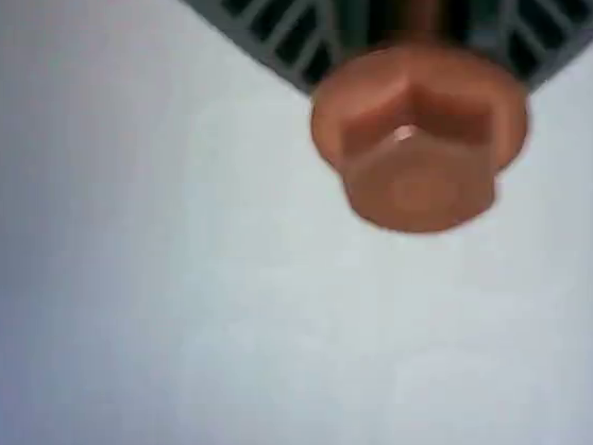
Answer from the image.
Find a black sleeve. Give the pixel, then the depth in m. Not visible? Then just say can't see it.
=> can't see it
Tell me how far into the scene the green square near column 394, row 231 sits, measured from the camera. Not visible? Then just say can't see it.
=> can't see it
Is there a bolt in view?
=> Yes.
